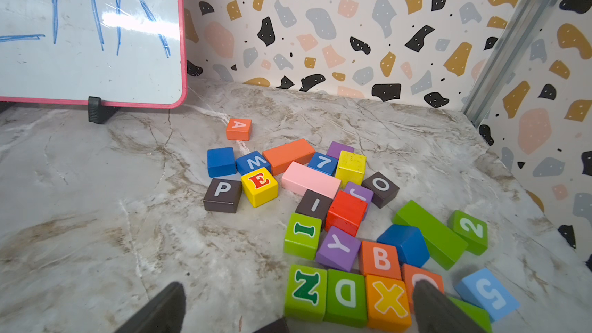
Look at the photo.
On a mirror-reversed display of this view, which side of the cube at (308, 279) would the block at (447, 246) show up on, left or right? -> Left
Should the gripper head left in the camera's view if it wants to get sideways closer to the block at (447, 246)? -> No
